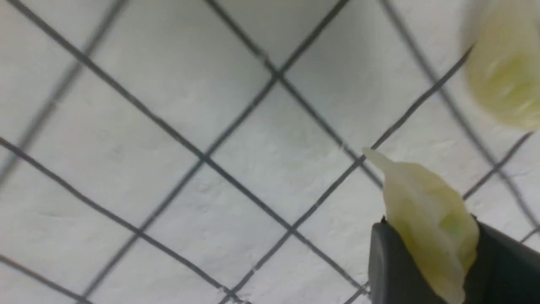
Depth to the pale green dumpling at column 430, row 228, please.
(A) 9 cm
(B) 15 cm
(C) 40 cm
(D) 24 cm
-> A
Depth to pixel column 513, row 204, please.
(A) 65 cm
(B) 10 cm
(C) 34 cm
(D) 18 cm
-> D
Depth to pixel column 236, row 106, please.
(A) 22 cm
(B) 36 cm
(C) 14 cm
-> C
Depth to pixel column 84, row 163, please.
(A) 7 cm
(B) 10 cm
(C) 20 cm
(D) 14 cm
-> D
